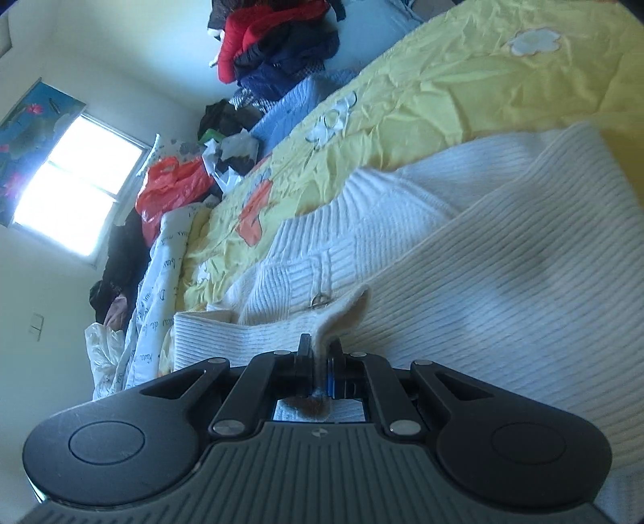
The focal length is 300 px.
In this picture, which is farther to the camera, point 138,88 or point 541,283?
point 138,88

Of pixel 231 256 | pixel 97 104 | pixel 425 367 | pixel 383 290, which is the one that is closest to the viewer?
pixel 425 367

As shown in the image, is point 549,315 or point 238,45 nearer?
point 549,315

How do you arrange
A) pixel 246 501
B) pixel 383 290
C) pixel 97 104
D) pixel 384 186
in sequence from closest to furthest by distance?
pixel 246 501
pixel 383 290
pixel 384 186
pixel 97 104

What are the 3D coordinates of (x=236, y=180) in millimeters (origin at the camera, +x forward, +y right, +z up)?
(688, -193, 213)

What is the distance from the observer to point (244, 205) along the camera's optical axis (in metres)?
0.556

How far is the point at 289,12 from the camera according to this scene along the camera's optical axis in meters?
1.062

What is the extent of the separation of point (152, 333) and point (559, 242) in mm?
660

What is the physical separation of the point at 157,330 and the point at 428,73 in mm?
639

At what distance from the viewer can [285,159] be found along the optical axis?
0.479 metres

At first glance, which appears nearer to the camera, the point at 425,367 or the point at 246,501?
the point at 246,501

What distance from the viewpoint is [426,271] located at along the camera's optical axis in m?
0.171

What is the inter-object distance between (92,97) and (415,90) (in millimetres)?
2918

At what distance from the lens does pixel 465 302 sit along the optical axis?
14.5cm

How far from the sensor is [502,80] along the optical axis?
0.180m

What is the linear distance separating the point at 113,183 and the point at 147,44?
4.097 feet

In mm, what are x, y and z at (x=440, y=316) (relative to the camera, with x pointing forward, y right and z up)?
(153, 68, -26)

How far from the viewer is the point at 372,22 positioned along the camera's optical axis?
1.066m

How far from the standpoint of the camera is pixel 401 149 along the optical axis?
0.830 ft

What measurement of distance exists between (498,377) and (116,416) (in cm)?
15.0

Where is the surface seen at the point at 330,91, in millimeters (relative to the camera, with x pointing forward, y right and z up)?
(568, 32, 380)

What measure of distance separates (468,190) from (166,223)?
0.699m

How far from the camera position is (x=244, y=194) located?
0.589 meters
